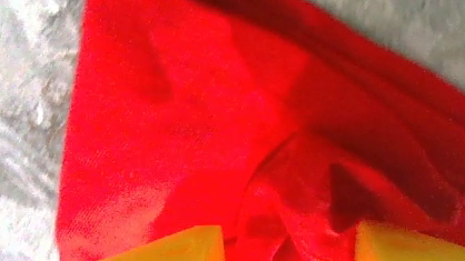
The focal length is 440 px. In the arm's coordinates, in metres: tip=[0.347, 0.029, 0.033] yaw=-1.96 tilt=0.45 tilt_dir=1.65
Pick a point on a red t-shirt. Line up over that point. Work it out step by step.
Red t-shirt: at (184, 112)
Spot straight below the gripper: (290, 241)
Offset right in the image: about -0.028 m
Offset up in the image: about 0.021 m
Image right, in the arm's axes = (cos(yaw), sin(yaw)) = (cos(-1.96), sin(-1.96)) = (-0.379, -0.925)
Image up, in the arm's axes = (-sin(yaw), cos(yaw)) = (0.925, -0.379)
Move = offset right * image right + offset up * image up = -0.028 * (-0.379, -0.925) + 0.021 * (0.925, -0.379) = (0.030, 0.018) m
Goal = tip + move = (0.347, 0.029) + (0.030, 0.018) = (0.377, 0.047) m
Length of the move = sqrt(0.030^2 + 0.018^2) = 0.035 m
Lined up before moving (within 0.02 m)? 0.035 >= 0.02, so no
